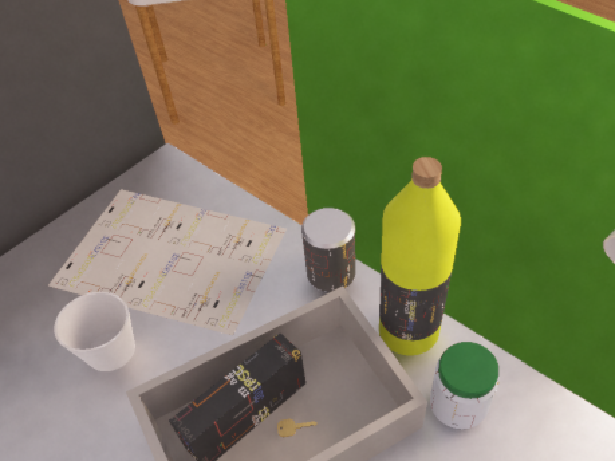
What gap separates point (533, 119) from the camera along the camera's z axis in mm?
993

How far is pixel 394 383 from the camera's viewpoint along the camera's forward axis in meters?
0.762

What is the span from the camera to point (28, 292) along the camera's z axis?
96.2 cm

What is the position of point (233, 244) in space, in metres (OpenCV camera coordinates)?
(-0.113, 0.024, 0.997)

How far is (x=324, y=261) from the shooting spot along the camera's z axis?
2.833 feet

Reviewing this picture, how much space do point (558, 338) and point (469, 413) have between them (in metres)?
0.651

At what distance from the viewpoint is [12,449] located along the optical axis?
0.798m

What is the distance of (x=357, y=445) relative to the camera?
2.273ft

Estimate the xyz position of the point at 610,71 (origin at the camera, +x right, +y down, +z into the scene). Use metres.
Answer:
(0.427, -0.224, 0.853)

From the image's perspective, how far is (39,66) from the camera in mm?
953

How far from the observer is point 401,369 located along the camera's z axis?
745 millimetres

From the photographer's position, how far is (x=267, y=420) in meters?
0.791

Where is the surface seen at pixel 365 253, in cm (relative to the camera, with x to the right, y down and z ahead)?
(15.3, 6.3, 161.2)

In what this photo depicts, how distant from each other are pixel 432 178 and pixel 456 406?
0.925 ft
